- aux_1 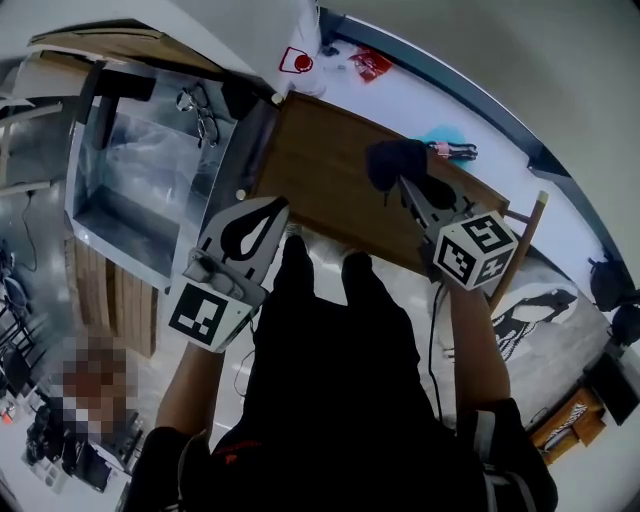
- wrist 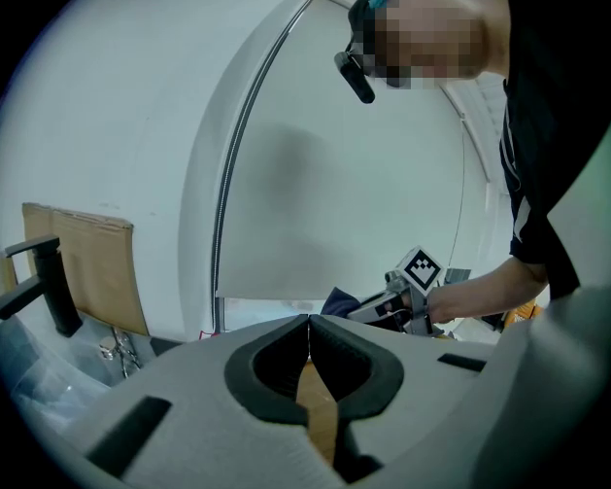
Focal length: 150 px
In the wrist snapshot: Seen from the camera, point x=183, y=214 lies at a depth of 0.19 m.
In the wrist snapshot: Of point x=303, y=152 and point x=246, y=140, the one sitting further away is point x=303, y=152.
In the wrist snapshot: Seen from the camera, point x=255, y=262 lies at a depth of 0.45 m.
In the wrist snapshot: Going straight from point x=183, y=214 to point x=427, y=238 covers 1.08 m.
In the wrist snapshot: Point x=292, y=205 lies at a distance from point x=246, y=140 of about 0.25 m.
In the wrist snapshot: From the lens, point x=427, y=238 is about 0.74 m away.
